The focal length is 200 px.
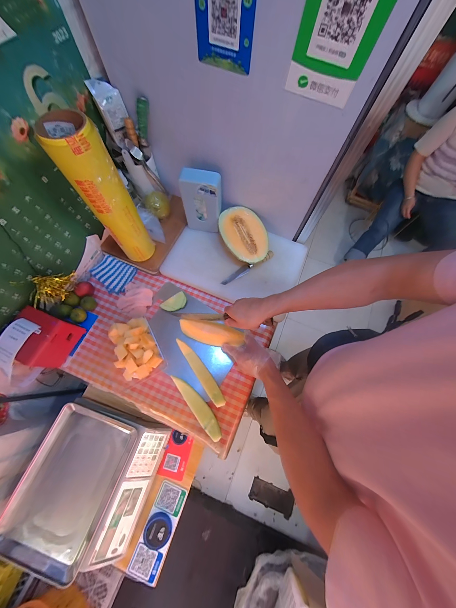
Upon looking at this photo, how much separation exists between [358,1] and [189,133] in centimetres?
43.2

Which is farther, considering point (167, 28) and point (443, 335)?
point (167, 28)

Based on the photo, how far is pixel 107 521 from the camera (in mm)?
528

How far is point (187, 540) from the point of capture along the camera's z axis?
3.378ft

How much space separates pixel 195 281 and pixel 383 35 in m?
0.599

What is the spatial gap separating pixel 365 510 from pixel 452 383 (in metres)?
0.179

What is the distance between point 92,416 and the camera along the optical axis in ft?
1.885

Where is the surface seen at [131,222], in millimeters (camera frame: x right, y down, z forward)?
(-258, -217, 532)

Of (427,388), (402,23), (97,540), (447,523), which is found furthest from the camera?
(97,540)

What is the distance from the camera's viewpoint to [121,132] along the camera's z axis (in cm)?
59.0

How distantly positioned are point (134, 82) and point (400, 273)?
0.758 m

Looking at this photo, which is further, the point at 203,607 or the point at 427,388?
the point at 203,607

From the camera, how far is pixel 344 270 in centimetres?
37.0

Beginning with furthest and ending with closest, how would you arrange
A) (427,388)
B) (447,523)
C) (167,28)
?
(167,28)
(427,388)
(447,523)

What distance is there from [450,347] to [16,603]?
148.7 cm

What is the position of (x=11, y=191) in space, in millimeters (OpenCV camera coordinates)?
(-471, -246, 435)

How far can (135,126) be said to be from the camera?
577 mm

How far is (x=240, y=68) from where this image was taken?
0.407 metres

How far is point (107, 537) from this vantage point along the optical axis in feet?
1.743

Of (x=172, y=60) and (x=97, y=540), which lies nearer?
(x=172, y=60)

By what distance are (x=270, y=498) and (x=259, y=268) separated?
53.65 inches

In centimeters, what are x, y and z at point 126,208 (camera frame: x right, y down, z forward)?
(-25.3, -23.8, 49.5)

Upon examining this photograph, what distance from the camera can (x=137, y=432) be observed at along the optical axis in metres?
0.574
